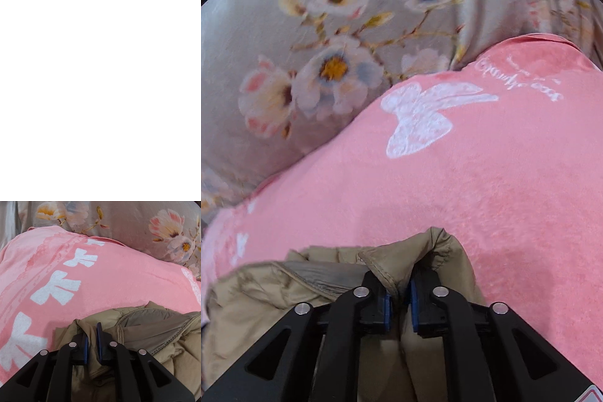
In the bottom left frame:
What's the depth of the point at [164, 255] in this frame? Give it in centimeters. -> 39.4 centimeters.
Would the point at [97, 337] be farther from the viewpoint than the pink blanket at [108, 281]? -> Nope.
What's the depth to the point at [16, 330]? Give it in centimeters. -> 11.4 centimeters.
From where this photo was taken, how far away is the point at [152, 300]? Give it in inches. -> 8.7 inches.
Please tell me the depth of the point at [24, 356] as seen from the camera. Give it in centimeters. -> 9.1 centimeters.
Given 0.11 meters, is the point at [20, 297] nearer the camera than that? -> Nope.
